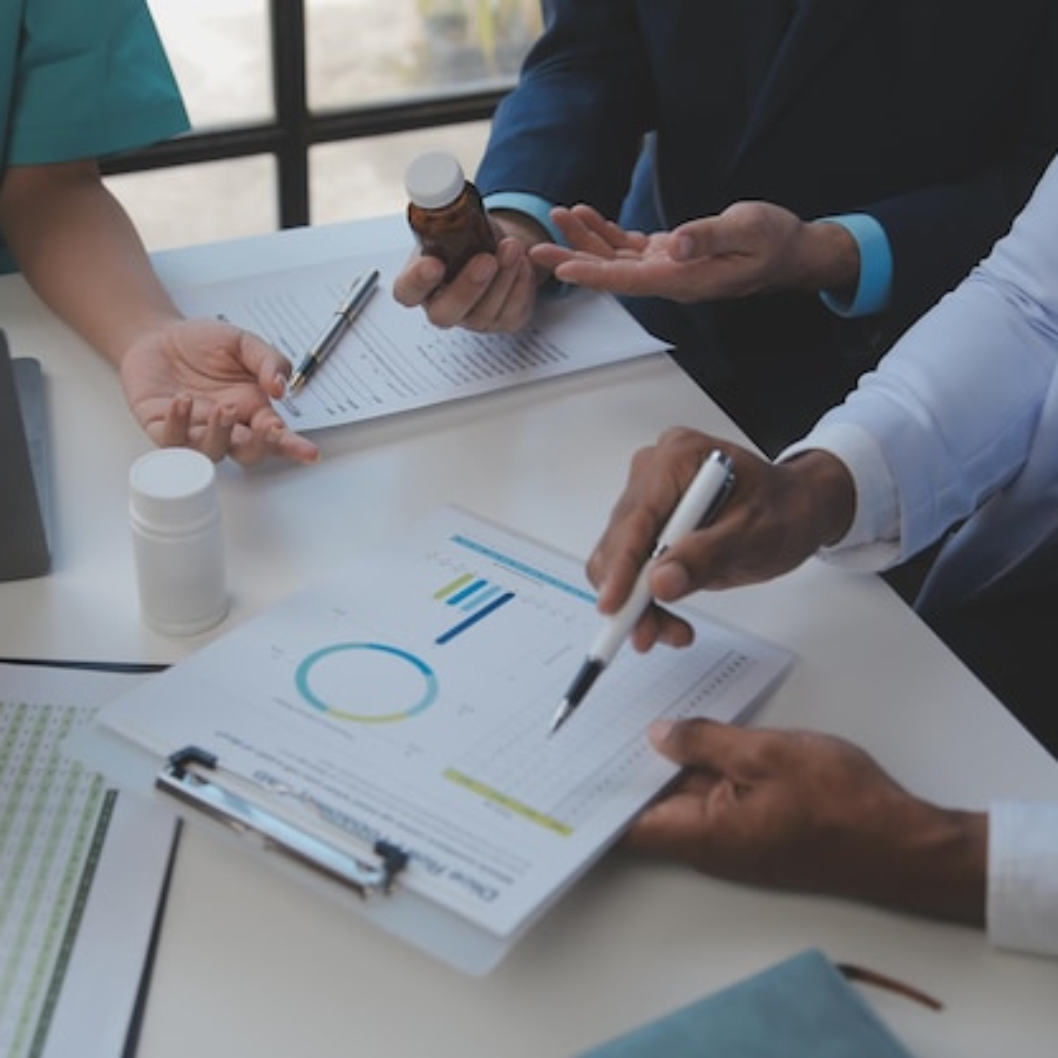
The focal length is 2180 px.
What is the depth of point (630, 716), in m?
1.002
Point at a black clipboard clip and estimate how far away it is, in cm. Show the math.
Location: (280, 830)
Opposite edges: (163, 770), (391, 884)
Apparent size = √((391 − 163)² + (884 − 770)²) = 255 px
True size ≈ 10.9 cm
Depth = focal length × true size ÷ apparent size = 2180 × 10.9 ÷ 255 = 93.2 cm
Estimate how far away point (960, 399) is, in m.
1.208
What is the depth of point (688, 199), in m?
1.556
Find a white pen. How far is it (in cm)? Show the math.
Location: (640, 592)
Opposite edges: (554, 729), (726, 457)
Apparent size = √((726 − 554)² + (729 − 457)²) = 322 px
True size ≈ 15.4 cm
Depth = focal length × true size ÷ apparent size = 2180 × 15.4 ÷ 322 = 104.3 cm
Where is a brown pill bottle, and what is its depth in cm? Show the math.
Location: (447, 211)
Opposite edges: (422, 156), (463, 267)
Apparent size = √((463 − 422)² + (267 − 156)²) = 118 px
True size ≈ 6.7 cm
Depth = focal length × true size ÷ apparent size = 2180 × 6.7 ÷ 118 = 123.8 cm
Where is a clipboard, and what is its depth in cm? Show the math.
Location: (424, 731)
Opposite edges: (84, 762), (775, 686)
Apparent size = √((775 − 84)² + (762 − 686)²) = 695 px
True size ≈ 31.2 cm
Depth = focal length × true size ÷ apparent size = 2180 × 31.2 ÷ 695 = 97.9 cm
